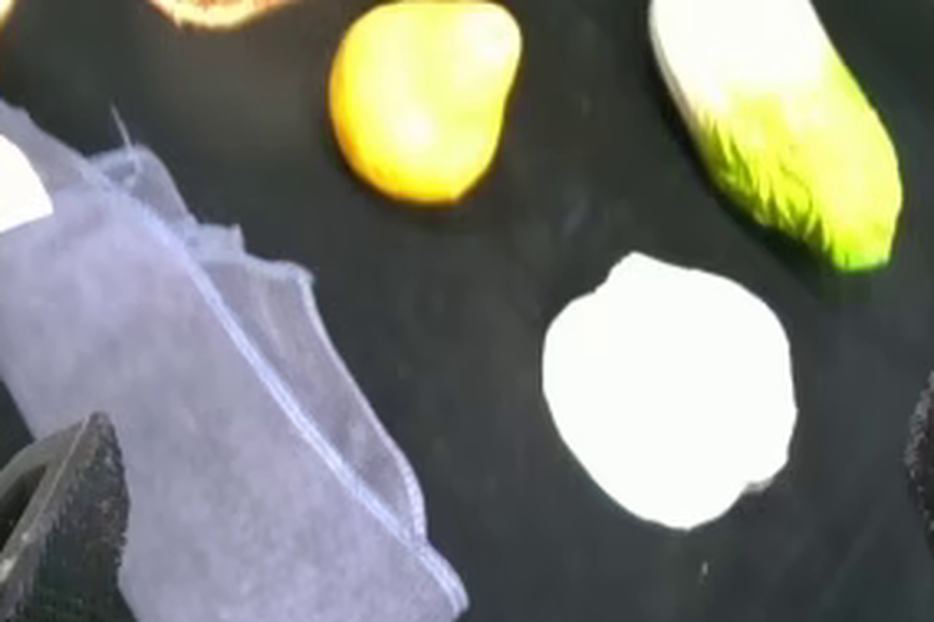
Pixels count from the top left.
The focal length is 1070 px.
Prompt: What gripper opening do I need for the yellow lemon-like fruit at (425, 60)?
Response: 6.4 cm

